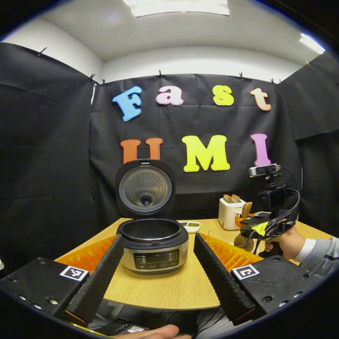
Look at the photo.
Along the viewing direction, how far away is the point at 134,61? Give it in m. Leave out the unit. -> 1.482
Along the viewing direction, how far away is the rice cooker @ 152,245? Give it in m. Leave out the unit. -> 0.354
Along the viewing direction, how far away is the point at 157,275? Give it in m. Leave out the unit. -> 0.360
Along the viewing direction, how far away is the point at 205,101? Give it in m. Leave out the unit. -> 1.099
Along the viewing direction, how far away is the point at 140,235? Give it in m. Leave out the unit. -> 0.456
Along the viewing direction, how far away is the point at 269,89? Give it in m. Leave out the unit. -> 1.038
